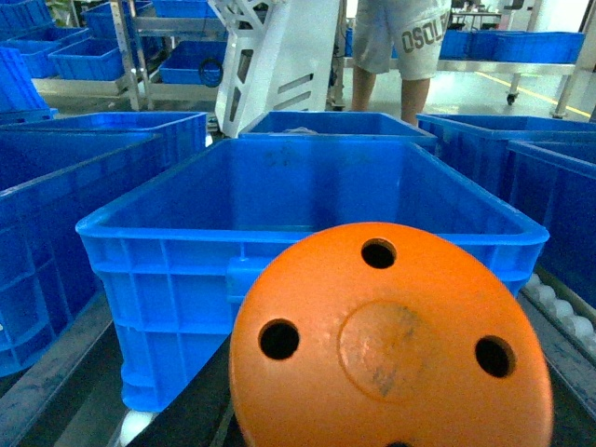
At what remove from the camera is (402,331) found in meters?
0.069

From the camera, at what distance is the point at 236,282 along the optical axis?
0.241 metres

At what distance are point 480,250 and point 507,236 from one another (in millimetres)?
19

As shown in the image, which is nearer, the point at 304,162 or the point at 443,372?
the point at 443,372

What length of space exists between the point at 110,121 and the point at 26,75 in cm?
23.3

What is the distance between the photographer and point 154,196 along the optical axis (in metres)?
0.352

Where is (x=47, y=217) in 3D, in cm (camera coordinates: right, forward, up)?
(-25.2, 36.3, 1.5)

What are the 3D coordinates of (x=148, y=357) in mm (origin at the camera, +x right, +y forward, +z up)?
(-118, 281, -94)

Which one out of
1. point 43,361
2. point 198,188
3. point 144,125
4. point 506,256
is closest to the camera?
point 506,256

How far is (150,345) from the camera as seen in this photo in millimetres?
280

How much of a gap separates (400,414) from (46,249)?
0.404m

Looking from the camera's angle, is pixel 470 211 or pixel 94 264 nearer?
pixel 94 264

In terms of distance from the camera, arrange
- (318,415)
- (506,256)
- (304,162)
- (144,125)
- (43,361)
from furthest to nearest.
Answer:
(144,125) → (304,162) → (43,361) → (506,256) → (318,415)

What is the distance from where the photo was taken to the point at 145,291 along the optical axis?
26.3cm

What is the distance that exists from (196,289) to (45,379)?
17.4 centimetres

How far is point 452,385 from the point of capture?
0.064 meters

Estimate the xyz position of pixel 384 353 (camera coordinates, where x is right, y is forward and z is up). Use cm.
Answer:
(1.4, 6.7, -2.2)

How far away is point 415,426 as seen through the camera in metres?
0.062

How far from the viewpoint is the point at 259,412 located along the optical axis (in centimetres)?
6.5

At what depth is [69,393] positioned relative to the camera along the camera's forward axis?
31.3cm

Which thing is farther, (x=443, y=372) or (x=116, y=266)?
(x=116, y=266)

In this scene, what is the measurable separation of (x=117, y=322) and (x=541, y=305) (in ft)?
1.642

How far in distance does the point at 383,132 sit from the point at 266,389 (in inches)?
40.38
